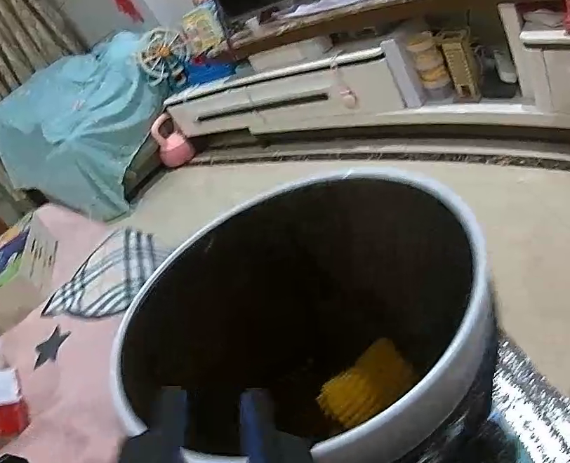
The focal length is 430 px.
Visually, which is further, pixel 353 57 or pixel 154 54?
pixel 154 54

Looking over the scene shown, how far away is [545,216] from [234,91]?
1.165 meters

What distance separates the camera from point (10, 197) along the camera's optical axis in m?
2.370

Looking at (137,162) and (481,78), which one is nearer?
(481,78)

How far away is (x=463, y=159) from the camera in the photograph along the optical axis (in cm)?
110.5

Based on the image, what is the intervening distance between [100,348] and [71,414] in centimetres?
5.8

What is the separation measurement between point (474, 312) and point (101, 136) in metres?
1.895

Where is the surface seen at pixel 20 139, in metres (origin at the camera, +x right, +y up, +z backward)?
(-1.380, 0.538, -1.966)

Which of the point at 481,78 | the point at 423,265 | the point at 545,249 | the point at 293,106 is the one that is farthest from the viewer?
the point at 293,106

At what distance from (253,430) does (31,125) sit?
2283 millimetres

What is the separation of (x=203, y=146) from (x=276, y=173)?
0.630 m

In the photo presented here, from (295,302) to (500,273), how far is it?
2.052 feet

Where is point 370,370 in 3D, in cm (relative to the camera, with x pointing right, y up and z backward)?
(6.5, -9.9, -30.1)

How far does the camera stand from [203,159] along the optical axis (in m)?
1.970

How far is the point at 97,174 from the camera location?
1.788m

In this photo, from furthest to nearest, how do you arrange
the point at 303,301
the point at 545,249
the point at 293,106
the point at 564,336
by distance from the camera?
the point at 293,106 → the point at 545,249 → the point at 564,336 → the point at 303,301

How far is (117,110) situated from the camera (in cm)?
179.7

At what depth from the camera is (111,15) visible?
2.109 meters

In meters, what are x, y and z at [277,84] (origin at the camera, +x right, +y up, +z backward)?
(-0.011, 0.505, -1.429)

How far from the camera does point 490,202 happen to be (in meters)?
0.938

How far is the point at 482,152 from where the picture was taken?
108.8 cm

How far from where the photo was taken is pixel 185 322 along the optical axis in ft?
0.887

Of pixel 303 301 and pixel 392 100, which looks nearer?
pixel 303 301
